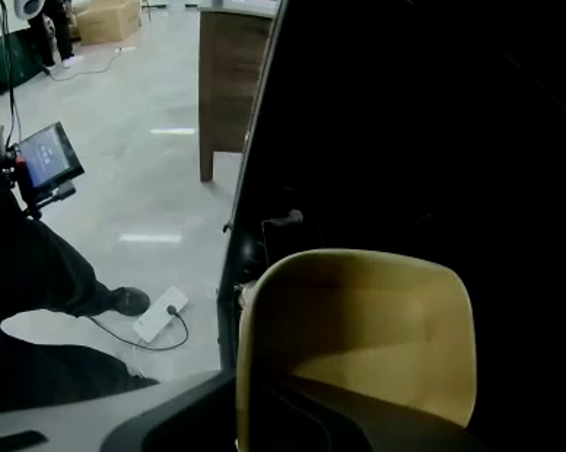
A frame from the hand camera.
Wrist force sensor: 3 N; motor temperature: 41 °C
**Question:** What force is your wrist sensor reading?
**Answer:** 3 N

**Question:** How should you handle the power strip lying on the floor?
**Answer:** Keep it dry and avoid tugging its cord

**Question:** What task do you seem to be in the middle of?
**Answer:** Possibly handling a yellow container, but it's unclear

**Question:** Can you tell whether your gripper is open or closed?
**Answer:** No, the gripper's fingers can't be seen clearly enough to tell.

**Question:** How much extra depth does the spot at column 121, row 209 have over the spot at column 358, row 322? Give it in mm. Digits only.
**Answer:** 760

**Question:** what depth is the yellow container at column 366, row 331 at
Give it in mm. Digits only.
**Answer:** 139

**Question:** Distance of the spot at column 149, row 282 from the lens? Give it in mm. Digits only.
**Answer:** 782

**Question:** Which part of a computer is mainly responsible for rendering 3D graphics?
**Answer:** The GPU

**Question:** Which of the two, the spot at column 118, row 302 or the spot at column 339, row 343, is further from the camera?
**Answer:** spot at column 118, row 302

